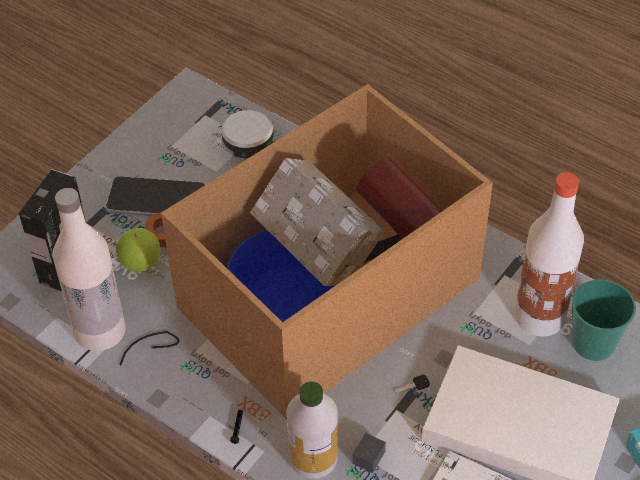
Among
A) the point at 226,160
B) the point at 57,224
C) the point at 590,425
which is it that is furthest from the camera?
the point at 226,160

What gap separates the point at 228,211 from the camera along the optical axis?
1.882 metres

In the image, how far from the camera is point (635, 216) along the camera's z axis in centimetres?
310.0

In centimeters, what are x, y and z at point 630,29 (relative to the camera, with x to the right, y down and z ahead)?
(83.5, -56.6, 351.2)

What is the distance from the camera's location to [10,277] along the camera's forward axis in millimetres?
1999

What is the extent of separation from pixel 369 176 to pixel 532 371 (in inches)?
14.08

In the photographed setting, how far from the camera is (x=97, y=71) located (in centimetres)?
343.6

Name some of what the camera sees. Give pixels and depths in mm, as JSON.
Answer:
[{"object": "bottle", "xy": [86, 278], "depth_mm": 1778}, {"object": "cup", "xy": [601, 313], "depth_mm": 1903}]

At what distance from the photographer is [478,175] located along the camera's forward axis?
182.4 centimetres

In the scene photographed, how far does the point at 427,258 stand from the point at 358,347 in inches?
6.30

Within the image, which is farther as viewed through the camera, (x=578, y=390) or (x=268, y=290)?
(x=268, y=290)

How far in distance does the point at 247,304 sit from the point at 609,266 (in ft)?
4.930

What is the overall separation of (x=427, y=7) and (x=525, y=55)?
1.036ft

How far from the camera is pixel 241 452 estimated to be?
70.95 inches

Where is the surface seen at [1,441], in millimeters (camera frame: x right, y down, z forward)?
(-667, 422, 2736)

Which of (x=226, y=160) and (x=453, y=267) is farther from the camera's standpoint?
(x=226, y=160)

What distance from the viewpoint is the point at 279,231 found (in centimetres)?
185.4

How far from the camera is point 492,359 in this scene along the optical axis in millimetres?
1852
